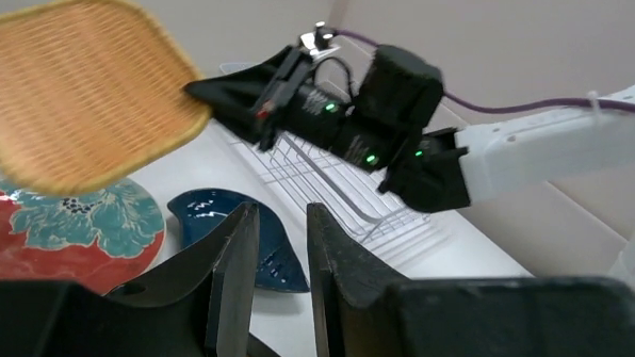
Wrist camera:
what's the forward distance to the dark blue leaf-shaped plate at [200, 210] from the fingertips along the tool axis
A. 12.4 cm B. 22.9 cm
B. 22.9 cm
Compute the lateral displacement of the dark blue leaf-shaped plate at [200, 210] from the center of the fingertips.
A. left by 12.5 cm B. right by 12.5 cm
A. left by 12.5 cm
